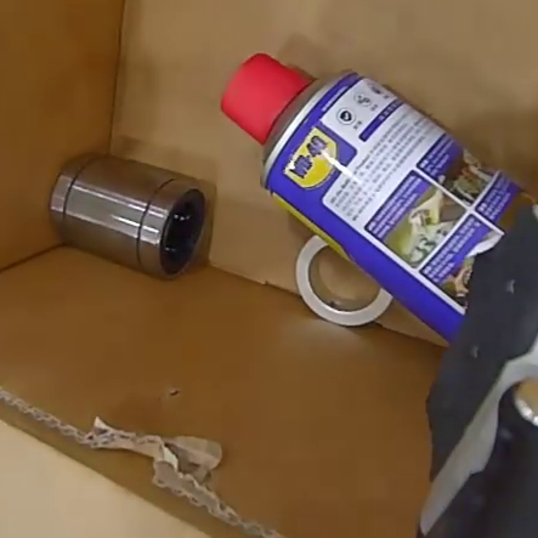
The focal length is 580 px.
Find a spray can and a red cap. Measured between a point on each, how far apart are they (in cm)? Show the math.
Spray can: pixel (362, 166), depth ~ 21.4 cm
Red cap: pixel (265, 86), depth ~ 24.1 cm
Gap in the image plane ~ 4.9 cm
Depth gap = 24.1 - 21.4 = 2.7 cm
Distance = sqrt(gap in the image plane**2 + depth gap**2) = sqrt(4.9**2 + 2.7**2) = 5.6 cm
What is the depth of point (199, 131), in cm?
31.0
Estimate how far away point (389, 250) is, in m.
0.215
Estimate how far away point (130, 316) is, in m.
0.269
